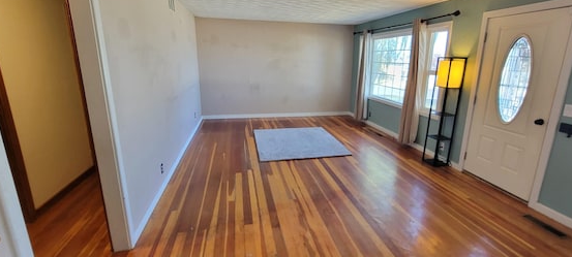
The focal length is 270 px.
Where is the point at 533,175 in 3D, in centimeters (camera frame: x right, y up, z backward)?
(251, -48, -255)

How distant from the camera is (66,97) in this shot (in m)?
2.98

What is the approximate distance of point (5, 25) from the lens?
7.38ft

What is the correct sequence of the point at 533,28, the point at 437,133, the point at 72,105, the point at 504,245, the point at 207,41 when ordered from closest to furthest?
the point at 504,245 < the point at 533,28 < the point at 72,105 < the point at 437,133 < the point at 207,41

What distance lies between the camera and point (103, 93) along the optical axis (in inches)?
70.5

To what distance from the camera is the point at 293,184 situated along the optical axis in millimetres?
3188

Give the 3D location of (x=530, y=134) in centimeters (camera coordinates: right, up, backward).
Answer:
(250, -6, -258)

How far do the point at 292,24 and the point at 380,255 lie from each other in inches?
214

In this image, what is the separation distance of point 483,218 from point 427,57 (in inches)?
101

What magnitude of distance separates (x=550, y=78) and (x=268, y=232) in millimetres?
2975

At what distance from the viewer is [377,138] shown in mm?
4931

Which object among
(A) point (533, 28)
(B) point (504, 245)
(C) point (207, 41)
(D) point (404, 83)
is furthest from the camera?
(C) point (207, 41)

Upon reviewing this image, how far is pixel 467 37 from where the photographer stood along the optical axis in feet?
10.6

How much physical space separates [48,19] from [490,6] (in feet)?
15.2

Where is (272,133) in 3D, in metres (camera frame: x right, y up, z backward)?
(-0.25, -0.10, -5.24)

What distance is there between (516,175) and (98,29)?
3.96m

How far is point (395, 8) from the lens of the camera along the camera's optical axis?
419cm

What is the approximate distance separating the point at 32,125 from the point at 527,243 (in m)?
4.37

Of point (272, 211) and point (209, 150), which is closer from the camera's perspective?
point (272, 211)

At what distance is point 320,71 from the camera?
21.9 ft

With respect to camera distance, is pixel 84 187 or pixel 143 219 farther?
pixel 84 187

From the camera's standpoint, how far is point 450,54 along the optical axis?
3.53 metres

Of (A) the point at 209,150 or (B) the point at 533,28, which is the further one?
(A) the point at 209,150
